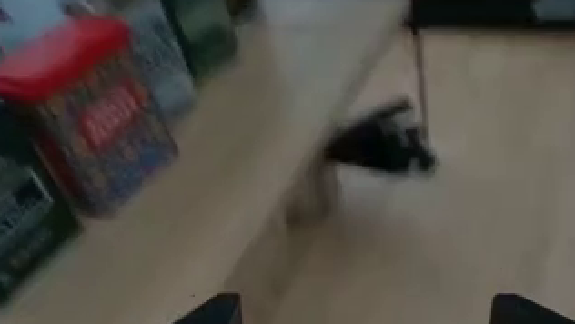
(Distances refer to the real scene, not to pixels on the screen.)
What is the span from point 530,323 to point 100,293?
223 millimetres

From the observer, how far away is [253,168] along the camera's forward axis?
0.321 m

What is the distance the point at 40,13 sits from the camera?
8.820 feet

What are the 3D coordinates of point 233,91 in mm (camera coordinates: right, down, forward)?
(-34, -44, 388)

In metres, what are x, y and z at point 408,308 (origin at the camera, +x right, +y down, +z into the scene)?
(0.085, 0.103, 0.402)

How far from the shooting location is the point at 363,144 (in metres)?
0.452

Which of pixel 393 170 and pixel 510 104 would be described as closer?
pixel 393 170

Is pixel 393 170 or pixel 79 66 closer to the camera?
pixel 79 66

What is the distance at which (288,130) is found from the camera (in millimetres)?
342

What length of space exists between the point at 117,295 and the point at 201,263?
0.040m

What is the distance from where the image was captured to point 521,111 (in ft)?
1.808

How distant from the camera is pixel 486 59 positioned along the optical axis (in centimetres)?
63.5

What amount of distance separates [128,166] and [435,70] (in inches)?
16.46

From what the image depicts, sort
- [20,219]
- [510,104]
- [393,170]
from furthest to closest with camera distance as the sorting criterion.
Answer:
[510,104], [393,170], [20,219]

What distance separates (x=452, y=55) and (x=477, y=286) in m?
0.328

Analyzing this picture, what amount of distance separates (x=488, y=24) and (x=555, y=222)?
1.059 ft

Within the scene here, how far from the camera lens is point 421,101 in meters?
0.589

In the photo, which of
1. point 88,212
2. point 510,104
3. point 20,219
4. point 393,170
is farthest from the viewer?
point 510,104

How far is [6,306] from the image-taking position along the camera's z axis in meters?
0.276

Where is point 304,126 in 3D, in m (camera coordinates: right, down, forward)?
(0.010, -0.020, 0.342)

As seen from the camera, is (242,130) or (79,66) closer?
(79,66)

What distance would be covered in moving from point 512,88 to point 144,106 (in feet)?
1.313

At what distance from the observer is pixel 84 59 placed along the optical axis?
0.285m
